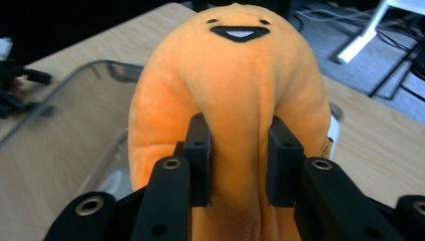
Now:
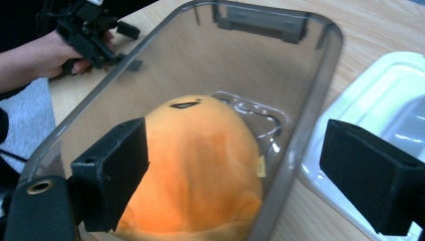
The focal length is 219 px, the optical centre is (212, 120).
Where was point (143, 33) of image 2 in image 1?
[56, 78]
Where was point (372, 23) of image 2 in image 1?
hidden
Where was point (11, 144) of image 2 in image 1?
out of view
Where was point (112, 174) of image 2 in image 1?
on the gripper
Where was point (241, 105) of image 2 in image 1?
hidden
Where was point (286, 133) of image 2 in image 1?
hidden
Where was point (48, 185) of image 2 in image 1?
on the gripper
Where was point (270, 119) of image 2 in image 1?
hidden
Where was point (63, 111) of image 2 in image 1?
out of view
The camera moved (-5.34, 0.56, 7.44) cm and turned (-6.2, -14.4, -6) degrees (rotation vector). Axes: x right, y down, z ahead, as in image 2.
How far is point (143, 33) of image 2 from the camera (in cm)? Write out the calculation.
Same point in image 1: (56, 78)
Lens distortion: small
With the camera's turn undone = (56, 78) rotated by (6.2, 14.4, 6) degrees = (130, 48)
Parallax in y = 48 − 33 = 15 px
Pixels from centre = 48 − 120 = -72 px
Depth = (focal length × move down − pixels from centre × move ahead) / parallax = (219 × 0.56 − (-72) × 7.44) / 15 = (122.64 − (-535.68)) / 15 = 658.32 / 15 = 43.9 cm
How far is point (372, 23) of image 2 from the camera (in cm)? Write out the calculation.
Same point in image 1: hidden, so can't triangulate
Depth by eye ≈ 34.9 cm
